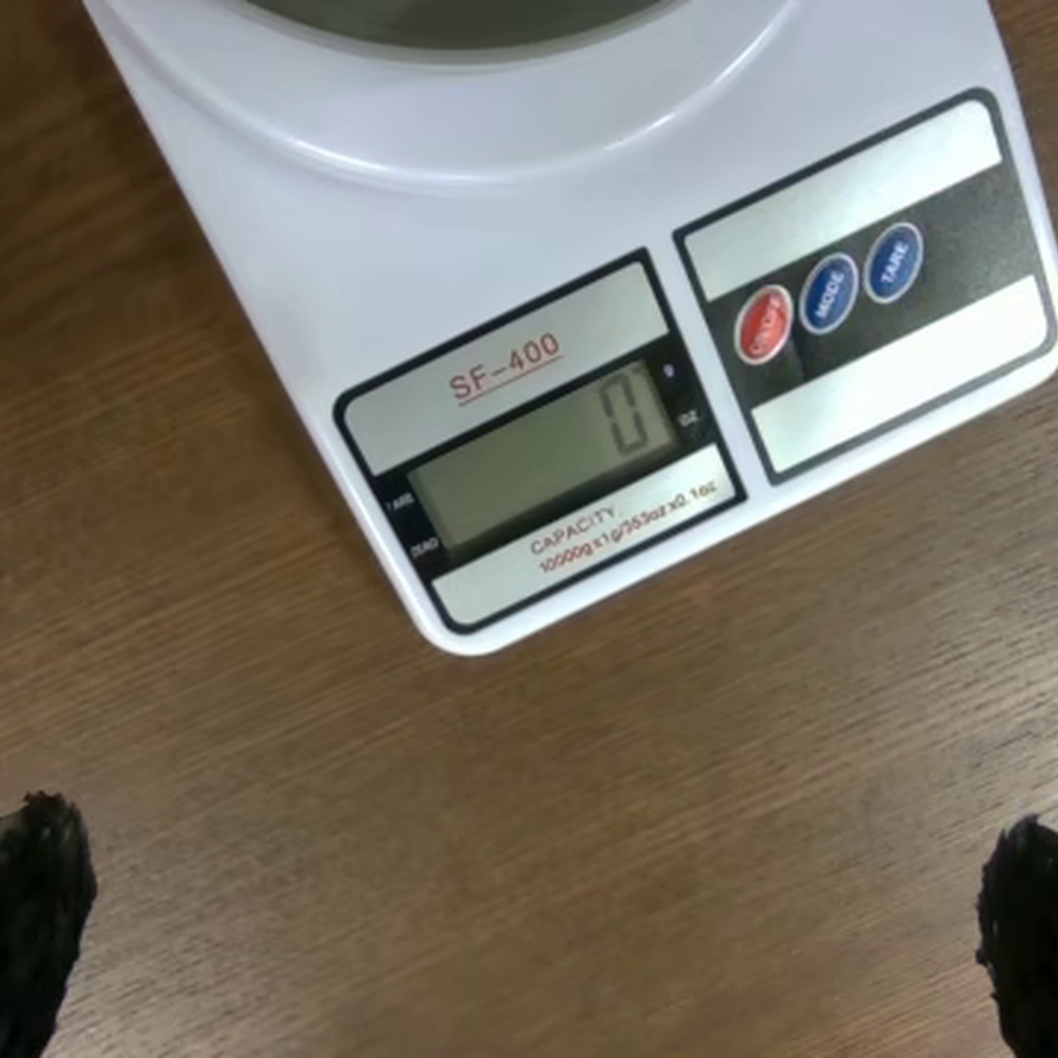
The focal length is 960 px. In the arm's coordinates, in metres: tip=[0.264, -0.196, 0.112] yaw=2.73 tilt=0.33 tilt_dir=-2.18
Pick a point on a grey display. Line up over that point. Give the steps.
Grey display: pixel (601, 436)
Where the gripper would land: (514, 629)
Offset right in the picture ≈ 0.016 m
Offset up in the picture ≈ 0.040 m
Picture right, in the arm's axes = (cos(yaw), sin(yaw)) = (cos(2.73), sin(2.73)) = (-0.916, 0.400)
Picture up, in the arm's axes = (-sin(yaw), cos(yaw)) = (-0.400, -0.916)
Move = offset right × picture right + offset up × picture up = 0.016 × (-0.916, 0.400) + 0.040 × (-0.400, -0.916) = (-0.031, -0.030) m
New position = tip + move = (0.264, -0.196) + (-0.031, -0.030) = (0.233, -0.226) m
Length of the move = √((-0.031)² + (-0.030)²) = 0.043 m
Already lined up (within 0.02 m)? 0.043 ≥ 0.02, so no
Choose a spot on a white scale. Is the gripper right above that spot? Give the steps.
White scale: pixel (642, 260)
Where the gripper would land: (514, 629)
Offset right in the picture ≈ 0.024 m
Offset up in the picture ≈ 0.074 m
Picture right, in the arm's axes = (cos(yaw), sin(yaw)) = (cos(2.73), sin(2.73)) = (-0.916, 0.400)
Picture up, in the arm's axes = (-sin(yaw), cos(yaw)) = (-0.400, -0.916)
Move = offset right × picture right + offset up × picture up = 0.024 × (-0.916, 0.400) + 0.074 × (-0.400, -0.916) = (-0.052, -0.058) m
New position = tip + move = (0.264, -0.196) + (-0.052, -0.058) = (0.212, -0.254) m
Length of the move = √((-0.052)² + (-0.058)²) = 0.078 m
Lined up (within 0.02 m)? 0.078 ≥ 0.02, so no
